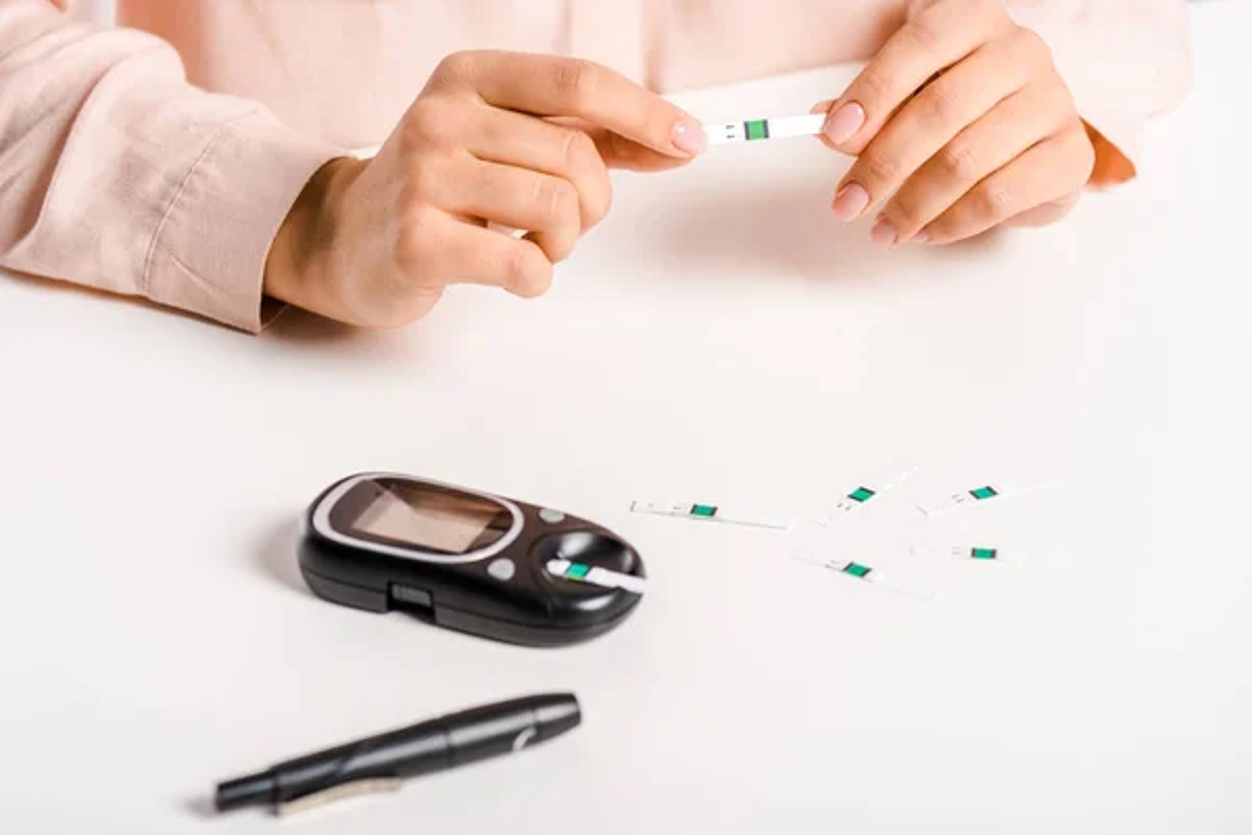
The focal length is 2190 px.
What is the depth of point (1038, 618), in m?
0.602
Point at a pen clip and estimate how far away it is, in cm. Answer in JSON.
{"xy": [339, 794], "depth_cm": 54.1}
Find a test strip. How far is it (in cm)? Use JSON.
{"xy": [708, 514], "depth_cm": 63.9}
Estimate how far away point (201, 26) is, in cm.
86.9
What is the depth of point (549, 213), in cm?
69.2
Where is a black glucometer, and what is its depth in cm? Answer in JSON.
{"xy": [468, 562], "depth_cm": 58.7}
